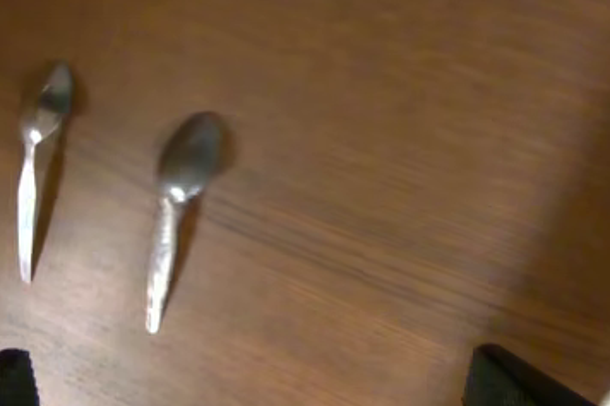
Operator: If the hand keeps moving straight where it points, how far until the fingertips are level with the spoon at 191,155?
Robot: approx. 17.0cm
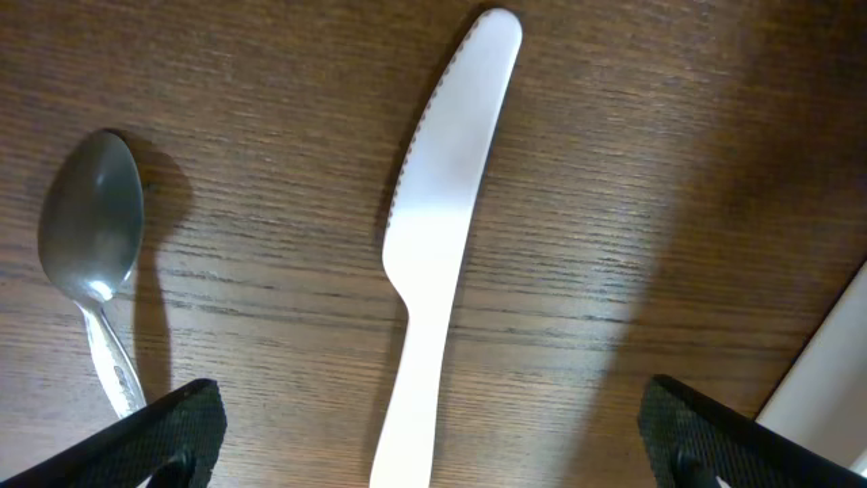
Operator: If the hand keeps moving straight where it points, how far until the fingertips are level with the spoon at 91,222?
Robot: approx. 2.9cm
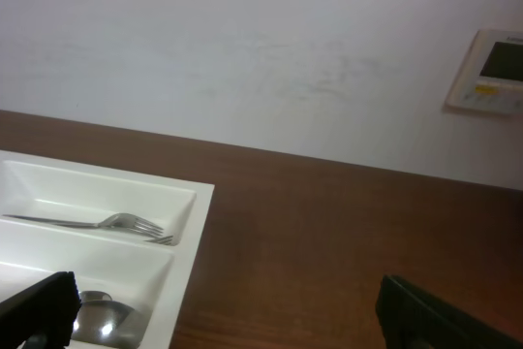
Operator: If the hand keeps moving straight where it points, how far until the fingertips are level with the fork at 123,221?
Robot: approx. 23.5cm
